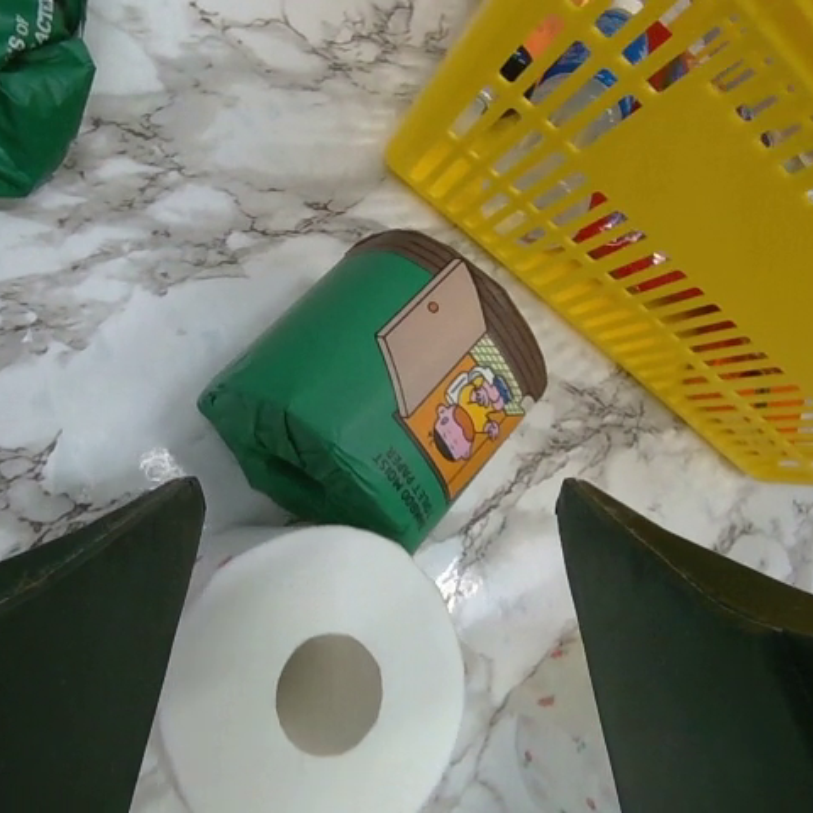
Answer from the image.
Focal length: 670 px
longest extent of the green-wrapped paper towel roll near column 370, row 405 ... 14.2 cm
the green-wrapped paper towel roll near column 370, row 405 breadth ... 10.1 cm
